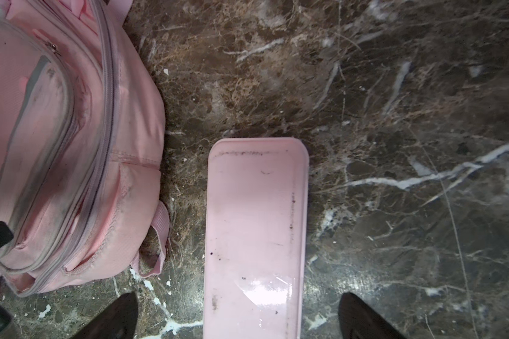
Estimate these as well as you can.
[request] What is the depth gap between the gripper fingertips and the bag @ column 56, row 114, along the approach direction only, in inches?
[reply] I'd say 5.4 inches.
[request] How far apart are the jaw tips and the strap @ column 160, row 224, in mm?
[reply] 152 millimeters away.
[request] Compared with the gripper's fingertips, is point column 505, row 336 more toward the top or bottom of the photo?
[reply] Point column 505, row 336 is nearer the bottom of the photo than the gripper's fingertips.
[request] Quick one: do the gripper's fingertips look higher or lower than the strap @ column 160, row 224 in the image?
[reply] The gripper's fingertips are lower in the image.
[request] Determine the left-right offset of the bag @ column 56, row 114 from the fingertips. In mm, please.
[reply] 163 millimeters left, approximately.
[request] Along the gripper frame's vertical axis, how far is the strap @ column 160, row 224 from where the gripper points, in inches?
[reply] Go 1.8 inches down.
